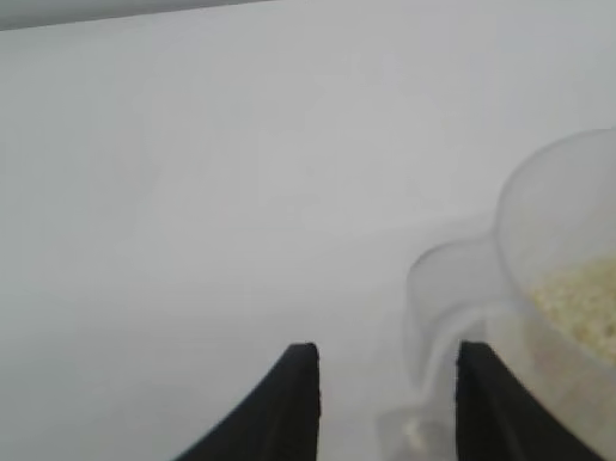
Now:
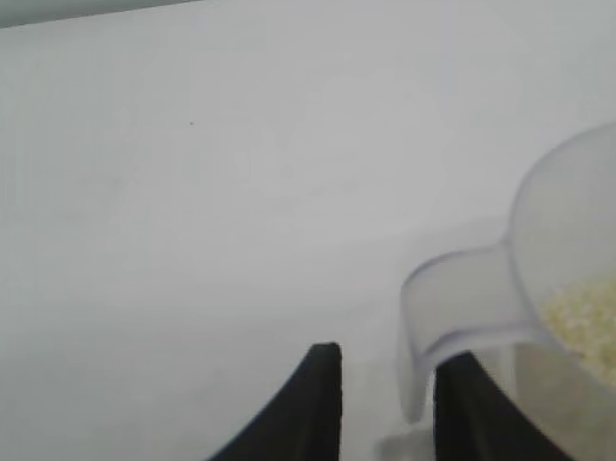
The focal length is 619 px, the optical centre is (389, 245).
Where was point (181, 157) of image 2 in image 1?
[203, 152]
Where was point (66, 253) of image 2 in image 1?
[97, 239]
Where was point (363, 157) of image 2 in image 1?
[372, 156]
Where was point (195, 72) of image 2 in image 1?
[216, 73]
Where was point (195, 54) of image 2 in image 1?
[216, 56]
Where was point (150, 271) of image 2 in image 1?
[175, 257]
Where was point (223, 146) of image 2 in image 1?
[242, 143]
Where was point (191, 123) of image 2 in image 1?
[213, 121]
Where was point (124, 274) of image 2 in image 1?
[152, 258]
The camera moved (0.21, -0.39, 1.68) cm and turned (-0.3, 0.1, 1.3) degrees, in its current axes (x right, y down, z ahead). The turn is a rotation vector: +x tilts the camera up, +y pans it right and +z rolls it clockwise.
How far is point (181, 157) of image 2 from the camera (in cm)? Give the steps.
Match in image 1: (203, 152)
Lens distortion: small
Corrected for the turn = (203, 152) rotated by (0.3, -0.1, -1.3) degrees = (200, 153)
Disparity in x = 200 - 181 = 19 px
Pixels from centre = 200 - 389 = -189 px
Depth = (focal length × move right - pixels from centre × move ahead) / disparity = (619 × 0.21 - (-189) × 1.68) / 19 = (129.99 - (-317.52)) / 19 = 447.51 / 19 = 23.6 cm
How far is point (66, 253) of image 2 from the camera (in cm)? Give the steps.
Match in image 1: (97, 239)
Lens distortion: small
Corrected for the turn = (97, 239) rotated by (0.3, -0.1, -1.3) degrees = (96, 242)
Disparity in x = 96 - 66 = 30 px
Pixels from centre = 96 - 389 = -293 px
Depth = (focal length × move right - pixels from centre × move ahead) / disparity = (619 × 0.21 - (-293) × 1.68) / 30 = (129.99 - (-492.24)) / 30 = 622.23 / 30 = 20.7 cm
